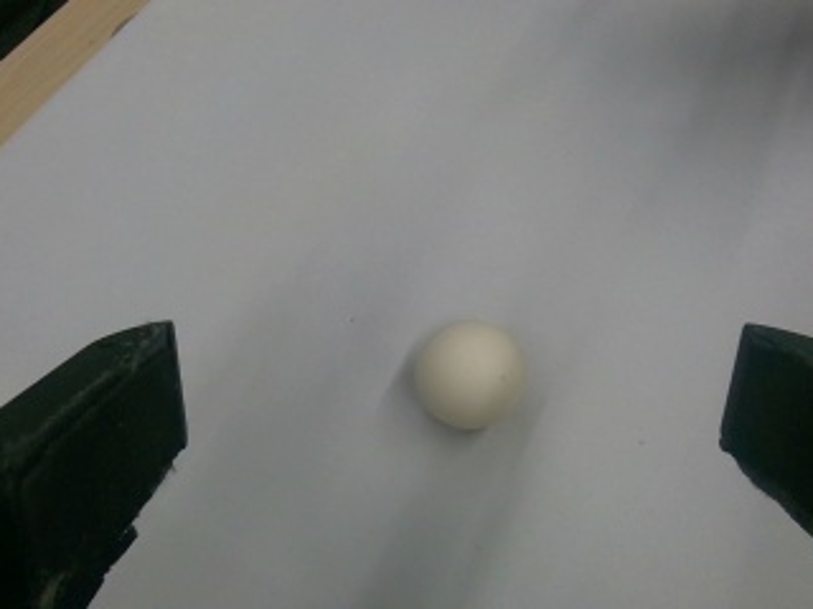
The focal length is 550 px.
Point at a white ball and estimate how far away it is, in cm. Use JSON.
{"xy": [468, 364], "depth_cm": 18.7}
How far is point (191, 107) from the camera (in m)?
0.312
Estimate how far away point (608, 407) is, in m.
0.215
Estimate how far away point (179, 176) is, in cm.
28.9
